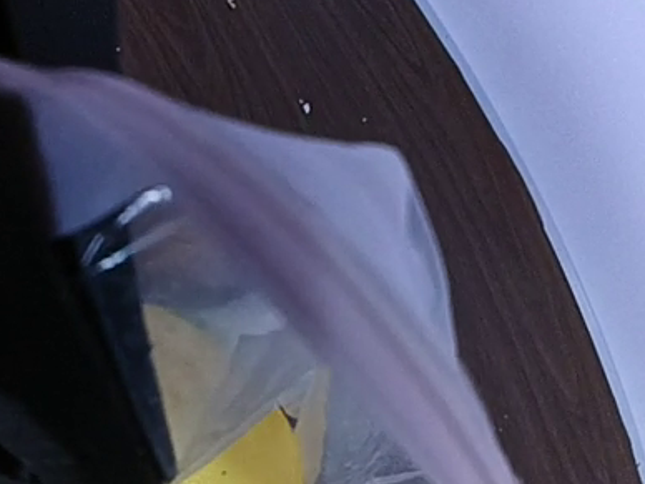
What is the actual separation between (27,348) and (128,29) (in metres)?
0.39

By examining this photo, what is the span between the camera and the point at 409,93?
46.2cm

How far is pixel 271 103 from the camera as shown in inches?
15.76

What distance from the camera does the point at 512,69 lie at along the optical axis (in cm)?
49.1

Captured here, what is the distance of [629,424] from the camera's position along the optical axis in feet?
1.55

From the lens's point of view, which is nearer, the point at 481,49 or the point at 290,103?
the point at 290,103

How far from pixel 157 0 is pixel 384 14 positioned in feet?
0.67

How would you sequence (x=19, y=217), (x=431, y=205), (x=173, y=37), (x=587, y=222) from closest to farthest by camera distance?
(x=19, y=217) → (x=173, y=37) → (x=431, y=205) → (x=587, y=222)

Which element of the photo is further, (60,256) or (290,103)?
(290,103)

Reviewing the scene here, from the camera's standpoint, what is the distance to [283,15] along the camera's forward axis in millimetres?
435

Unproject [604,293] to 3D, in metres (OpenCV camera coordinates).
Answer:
(0.263, 0.042, 0.480)

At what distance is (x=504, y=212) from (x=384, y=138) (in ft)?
0.40

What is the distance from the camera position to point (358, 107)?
43.2 cm

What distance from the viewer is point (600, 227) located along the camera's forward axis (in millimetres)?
467

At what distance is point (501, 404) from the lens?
1.312 ft

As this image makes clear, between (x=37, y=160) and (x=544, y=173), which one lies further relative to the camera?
(x=544, y=173)

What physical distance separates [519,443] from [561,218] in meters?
0.21

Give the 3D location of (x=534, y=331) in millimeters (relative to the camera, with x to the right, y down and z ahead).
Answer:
(175, 70, 437)

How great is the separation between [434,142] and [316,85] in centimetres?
10.7

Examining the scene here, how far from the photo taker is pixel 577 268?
0.50 meters

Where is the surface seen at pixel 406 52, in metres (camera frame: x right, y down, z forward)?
(0.076, -0.168, 0.479)

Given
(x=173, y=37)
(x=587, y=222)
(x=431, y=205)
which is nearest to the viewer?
(x=173, y=37)
